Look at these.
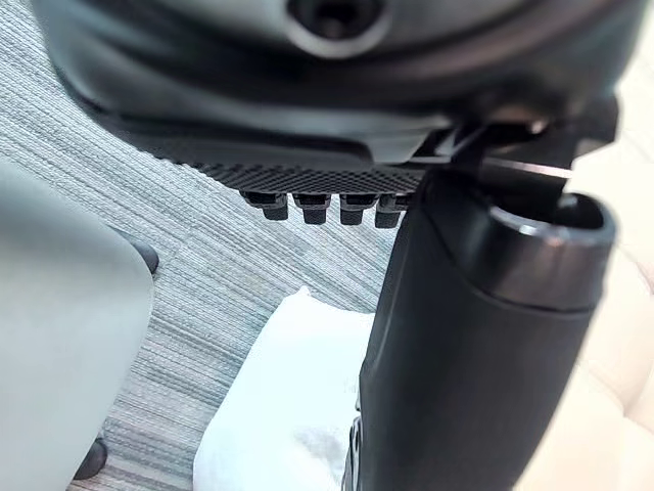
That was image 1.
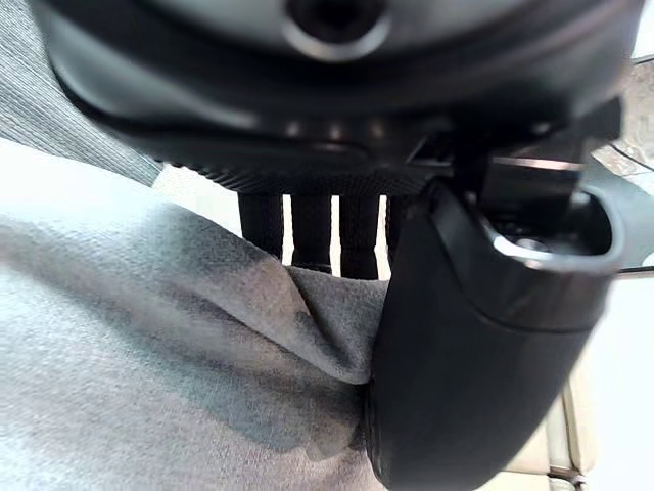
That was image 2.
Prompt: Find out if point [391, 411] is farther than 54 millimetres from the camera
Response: yes

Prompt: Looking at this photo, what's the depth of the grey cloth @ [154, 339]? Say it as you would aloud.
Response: seventy-nine millimetres

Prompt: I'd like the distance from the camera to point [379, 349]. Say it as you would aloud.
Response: seventy-four millimetres

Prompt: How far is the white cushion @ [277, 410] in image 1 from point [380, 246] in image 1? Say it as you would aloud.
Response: four hundred thirty-nine millimetres

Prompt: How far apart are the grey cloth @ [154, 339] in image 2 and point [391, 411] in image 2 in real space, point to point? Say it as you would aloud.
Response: sixty-two millimetres

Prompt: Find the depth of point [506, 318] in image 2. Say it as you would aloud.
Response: forty-eight millimetres

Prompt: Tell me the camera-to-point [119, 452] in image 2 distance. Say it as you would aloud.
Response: seventy-seven millimetres

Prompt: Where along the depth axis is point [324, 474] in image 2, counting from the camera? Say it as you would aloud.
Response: eighty-one millimetres

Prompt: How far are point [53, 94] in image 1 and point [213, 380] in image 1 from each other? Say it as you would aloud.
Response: five hundred sixteen millimetres

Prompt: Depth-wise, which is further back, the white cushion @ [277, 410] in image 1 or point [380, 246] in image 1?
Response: point [380, 246] in image 1

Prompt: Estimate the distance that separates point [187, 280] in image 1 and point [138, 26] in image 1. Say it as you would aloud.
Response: five hundred forty-six millimetres

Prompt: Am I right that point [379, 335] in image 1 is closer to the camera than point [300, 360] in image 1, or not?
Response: yes

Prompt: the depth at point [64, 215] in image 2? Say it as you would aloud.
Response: eighty-four millimetres

